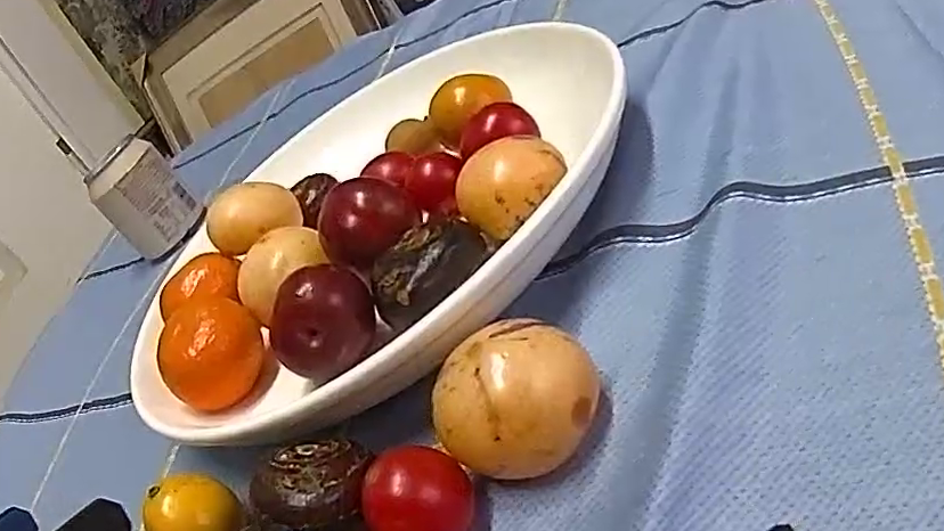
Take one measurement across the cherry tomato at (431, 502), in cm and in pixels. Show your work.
Real size ≈ 3.0 cm
Edge pixels: (364, 478), (472, 517)
Size in pixels = √((472 - 364)² + (517 - 478)²) = 115 px
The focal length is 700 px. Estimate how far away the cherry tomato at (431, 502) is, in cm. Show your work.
Distance = focal length × real size / size in pixels = 700 × 3.0 / 115 = 18.3 cm
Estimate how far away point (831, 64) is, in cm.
24.8
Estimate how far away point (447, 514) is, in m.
0.17
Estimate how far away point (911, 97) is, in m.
0.21
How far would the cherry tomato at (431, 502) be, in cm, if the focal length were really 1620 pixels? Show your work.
Distance = focal length × real size / size in pixels = 1620 × 3.0 / 115 = 42.3 cm
